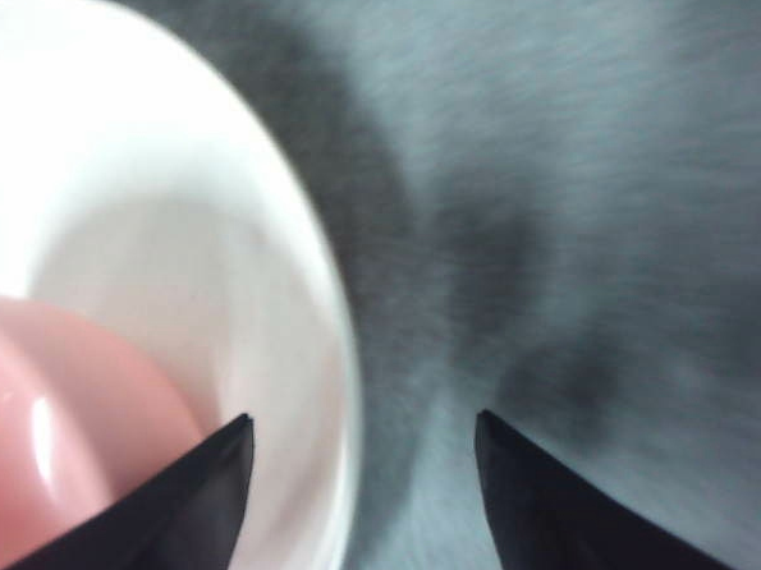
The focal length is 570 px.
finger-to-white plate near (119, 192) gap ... 10 centimeters.
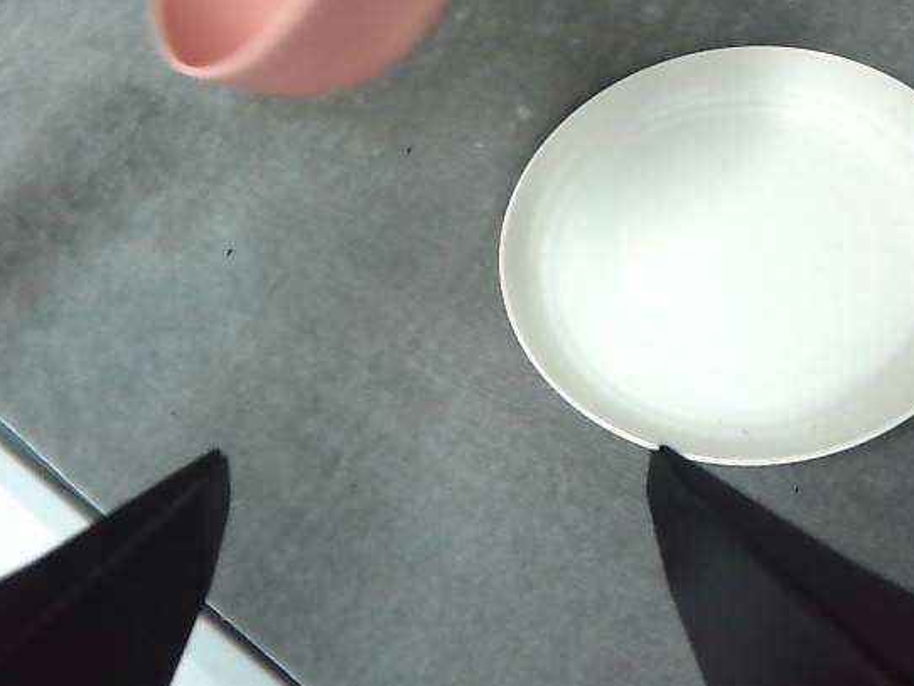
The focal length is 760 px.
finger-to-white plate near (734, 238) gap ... 27 centimeters.
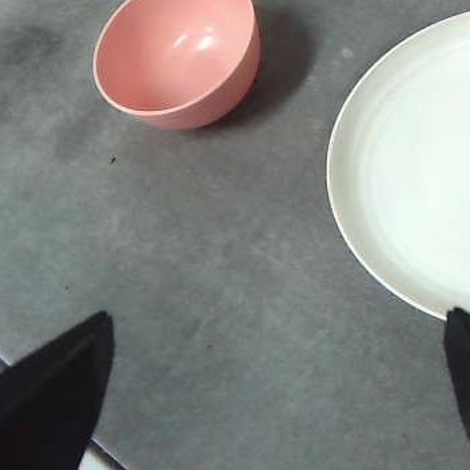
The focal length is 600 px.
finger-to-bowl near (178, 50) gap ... 37 centimeters.
